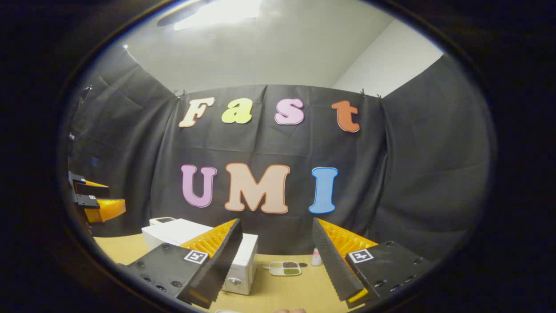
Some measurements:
The distance of the surface at (307, 90) from the surface at (379, 193) is about 94.2 cm.
Looking through the camera, the surface at (260, 241) is about 70.2 cm away.
A straight line from the surface at (294, 70) to the surface at (316, 186) would be 193.0 cm long.
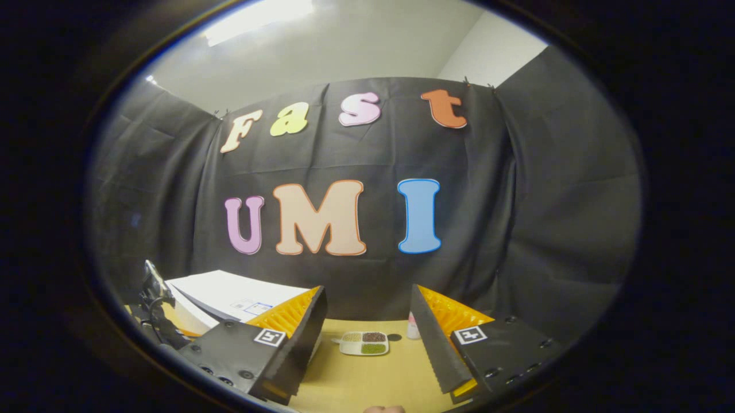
The distance of the surface at (458, 244) from the surface at (279, 93) is about 132.5 cm.
Looking through the camera, the surface at (325, 168) is about 69.4 cm away.
A straight line from the surface at (277, 222) to the surface at (449, 275) would be 72.4 cm long.
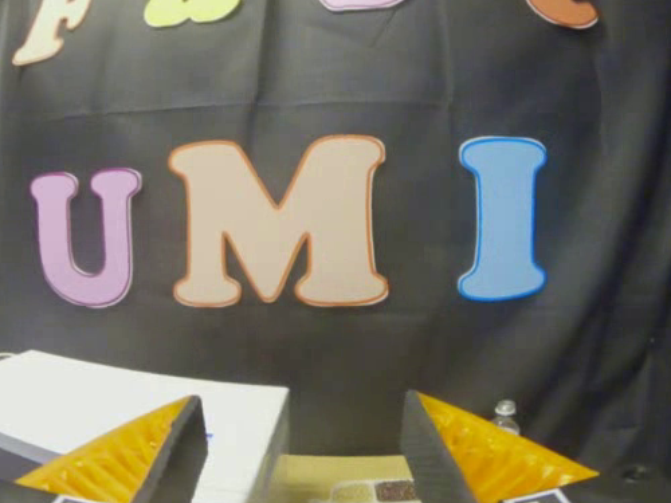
The distance of the surface at (48, 283) from the surface at (231, 495) is about 69.2 cm.
Looking through the camera, the surface at (231, 495) is about 27.5 cm away.
A straight line from the surface at (50, 380) to the surface at (79, 318) would be 31.9 cm long.
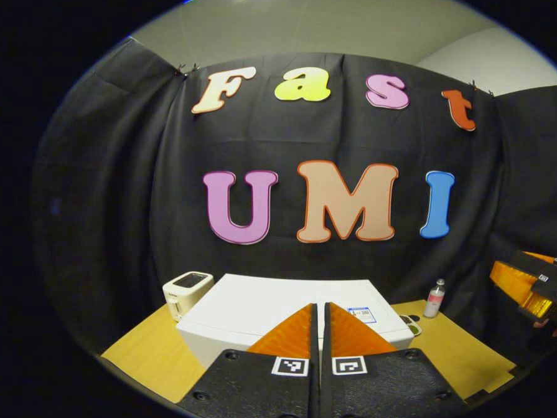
The distance of the surface at (164, 293) from the surface at (357, 326) is about 58.6 cm.
Looking through the camera, the surface at (278, 230) is about 67.3 cm away.
A straight line from the surface at (278, 230) to the surface at (396, 147) would be 54.1 cm long.
